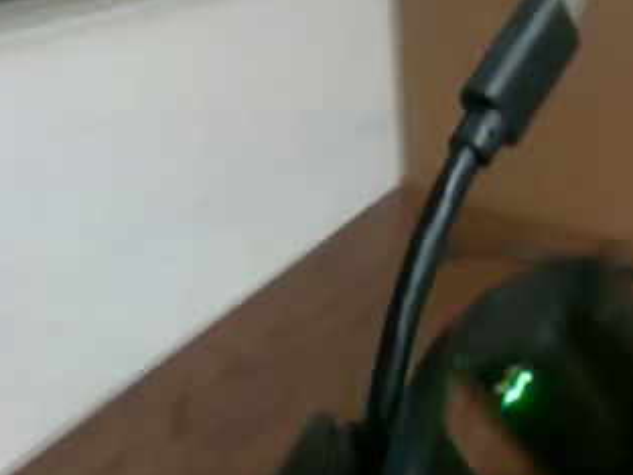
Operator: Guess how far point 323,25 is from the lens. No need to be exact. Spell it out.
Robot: eighty-one centimetres
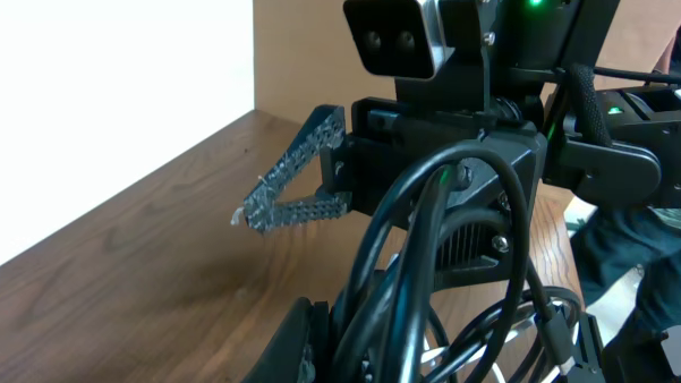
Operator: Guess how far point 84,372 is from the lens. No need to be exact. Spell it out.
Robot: forty centimetres
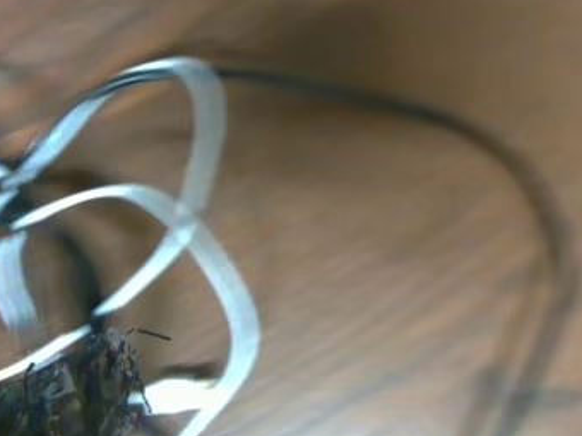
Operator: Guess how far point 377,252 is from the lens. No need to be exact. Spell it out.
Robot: twenty-five centimetres
